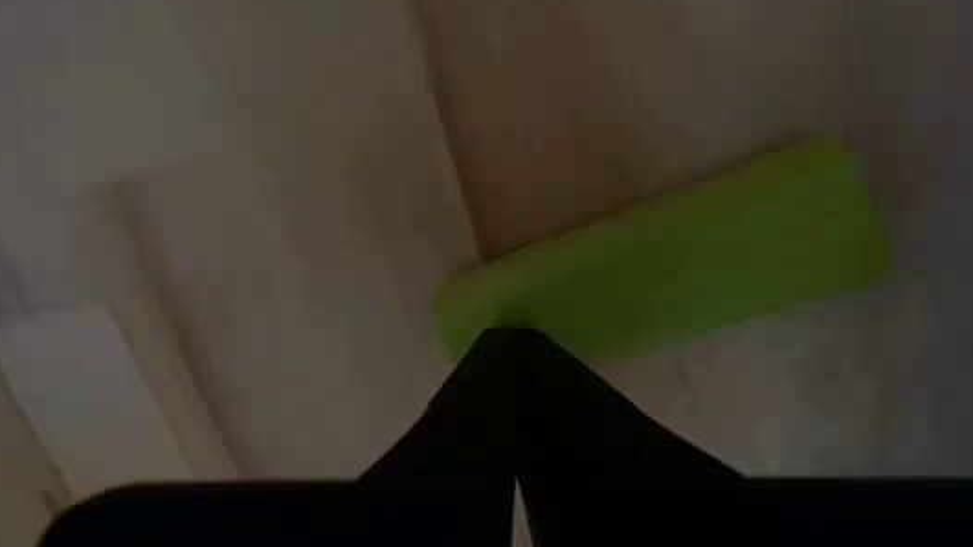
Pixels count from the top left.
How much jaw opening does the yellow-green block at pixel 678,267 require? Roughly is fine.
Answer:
3 cm
